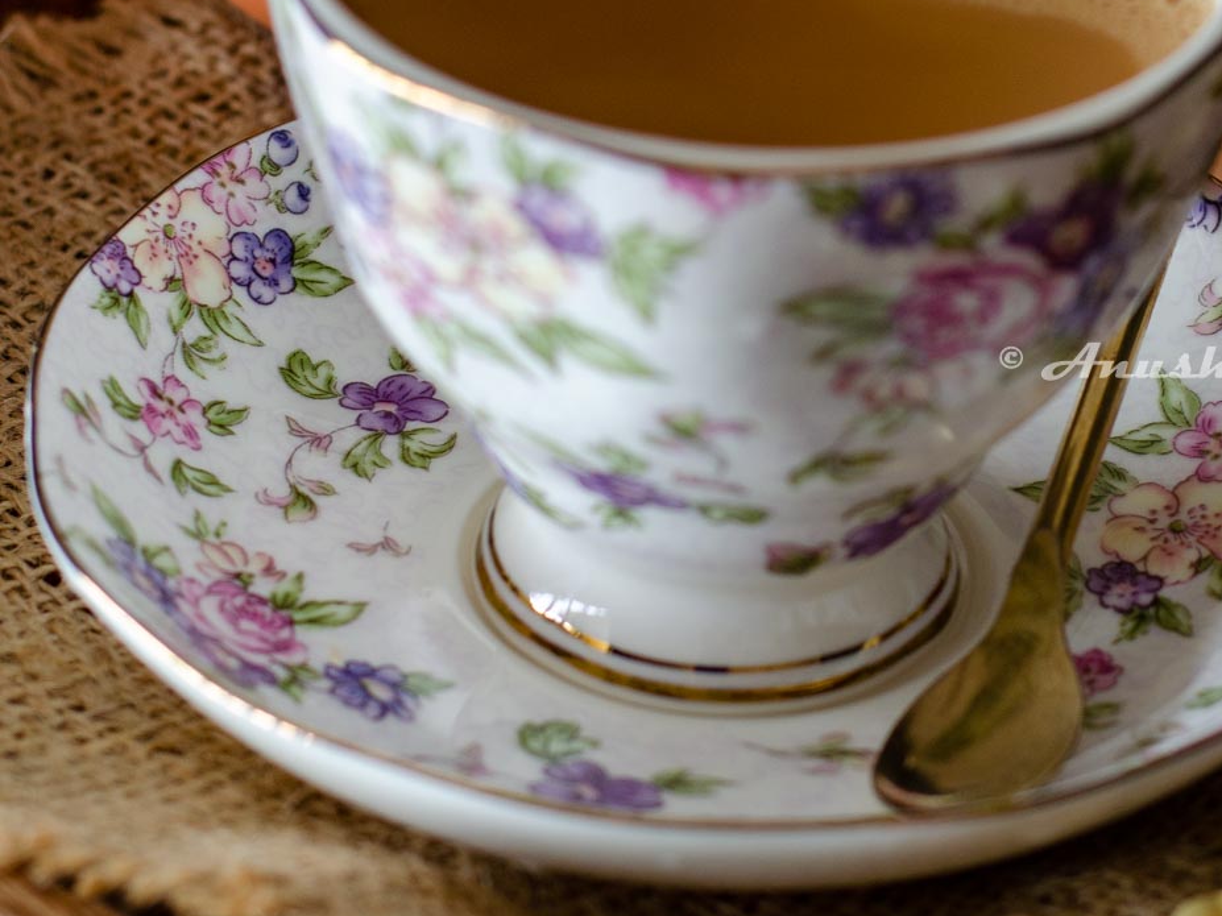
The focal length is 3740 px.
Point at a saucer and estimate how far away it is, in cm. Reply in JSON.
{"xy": [542, 761], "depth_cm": 36.1}
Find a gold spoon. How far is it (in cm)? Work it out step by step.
Pixel: (1022, 649)
Edges: (951, 811), (1159, 274)
Span in pixels = sqrt((1159 - 951)^2 + (811 - 274)^2) = 576 px
Physical span: about 5.6 cm
Depth = focal length * physical span / span in pixels = 3740 * 5.6 / 576 = 36.4 cm
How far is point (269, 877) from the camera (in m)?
0.352
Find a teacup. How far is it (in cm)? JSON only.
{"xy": [713, 274], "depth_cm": 33.3}
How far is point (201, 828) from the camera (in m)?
0.363
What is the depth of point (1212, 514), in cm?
40.2
